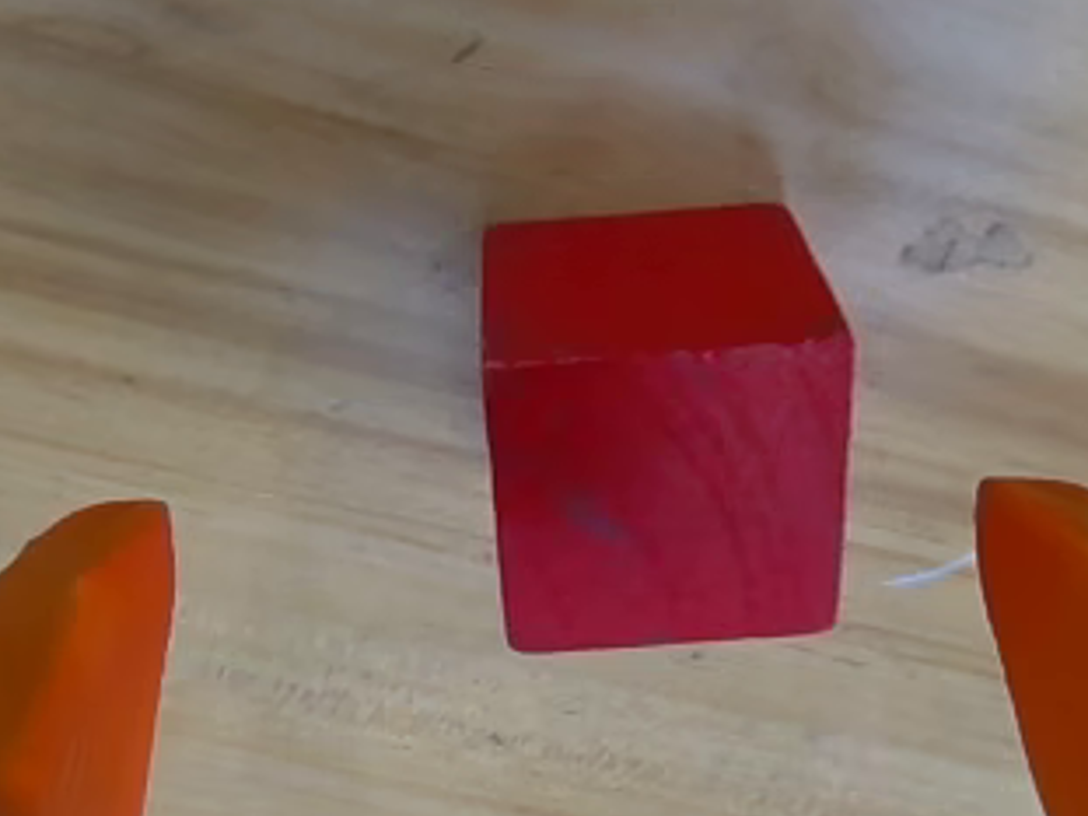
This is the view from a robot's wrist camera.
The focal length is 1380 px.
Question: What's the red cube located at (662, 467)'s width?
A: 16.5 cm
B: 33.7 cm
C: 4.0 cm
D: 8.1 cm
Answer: C

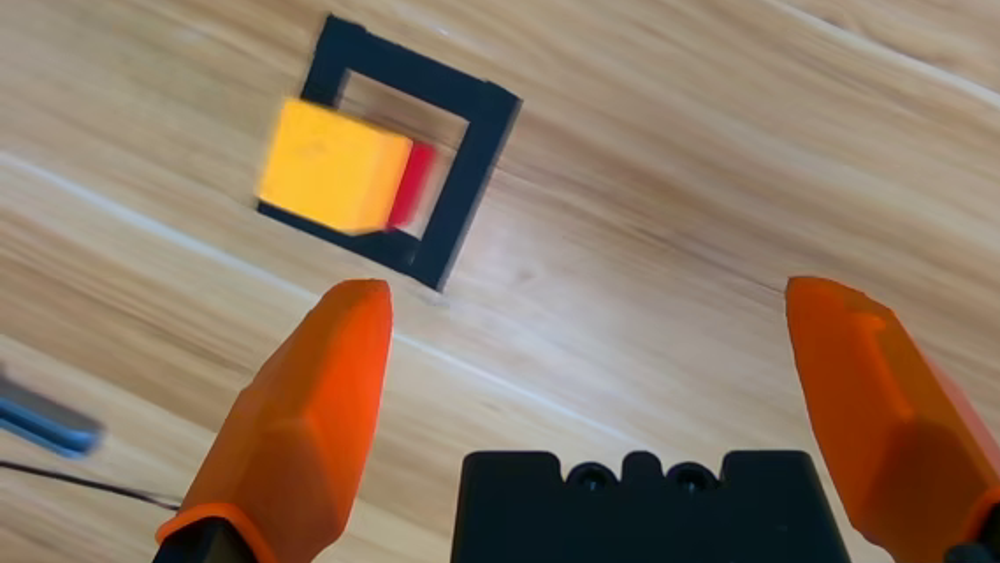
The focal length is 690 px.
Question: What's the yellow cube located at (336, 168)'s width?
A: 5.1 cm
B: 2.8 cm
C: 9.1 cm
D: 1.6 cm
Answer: A

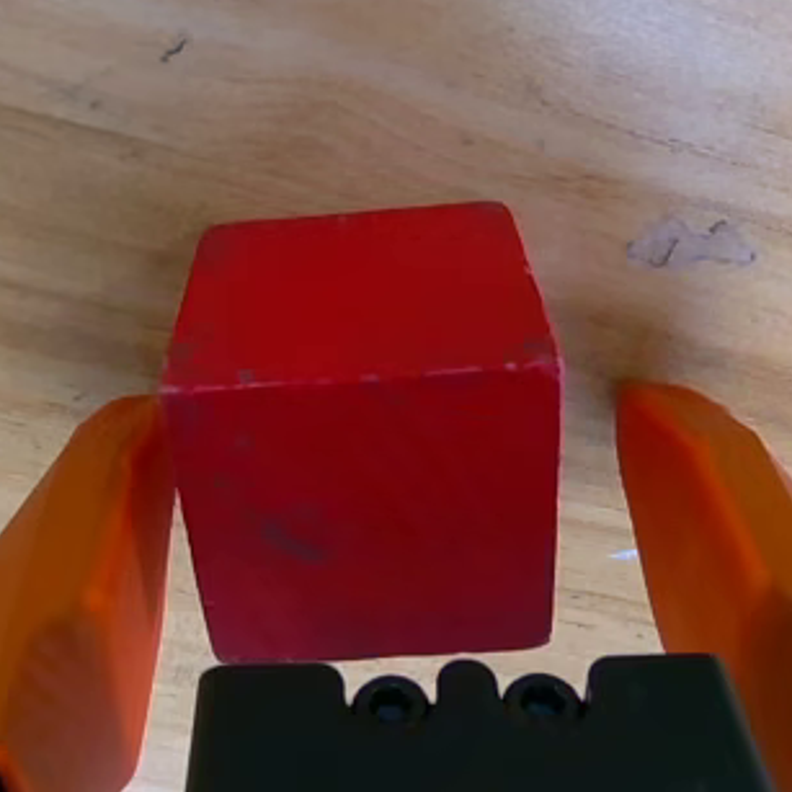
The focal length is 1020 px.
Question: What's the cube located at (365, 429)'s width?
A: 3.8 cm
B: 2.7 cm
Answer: A

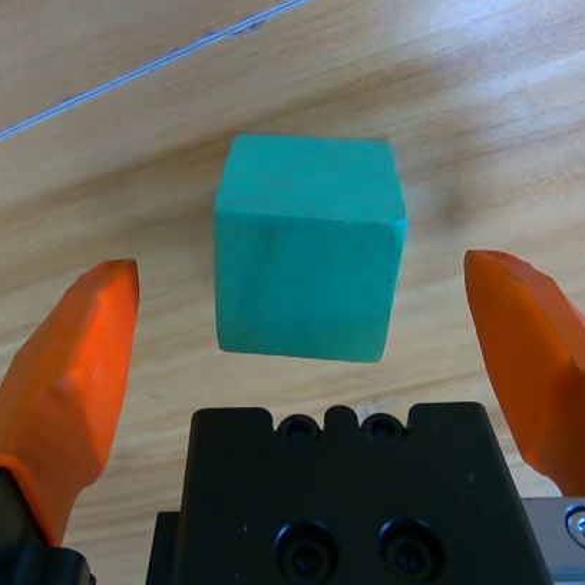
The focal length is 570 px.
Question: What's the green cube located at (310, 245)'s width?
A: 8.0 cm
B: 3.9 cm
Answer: B

